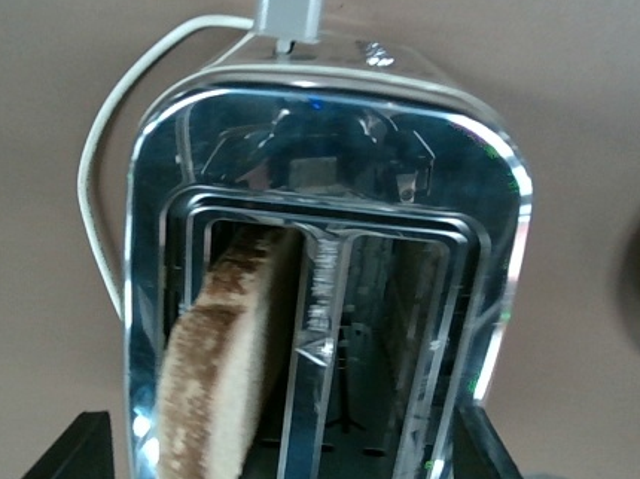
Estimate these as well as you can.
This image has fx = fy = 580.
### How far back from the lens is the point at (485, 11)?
Somewhere near 34.9 cm.

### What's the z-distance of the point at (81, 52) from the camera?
Roughly 35.8 cm from the viewpoint.

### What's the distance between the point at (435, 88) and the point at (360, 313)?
Approximately 11.6 cm.

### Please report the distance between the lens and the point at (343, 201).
Around 20.7 cm.

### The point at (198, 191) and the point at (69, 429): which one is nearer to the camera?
The point at (69, 429), I think.

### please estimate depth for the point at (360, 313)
It's about 27.3 cm away.

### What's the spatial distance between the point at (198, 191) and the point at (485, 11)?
That's roughly 24.0 cm.

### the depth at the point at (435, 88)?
I'd say 20.0 cm.

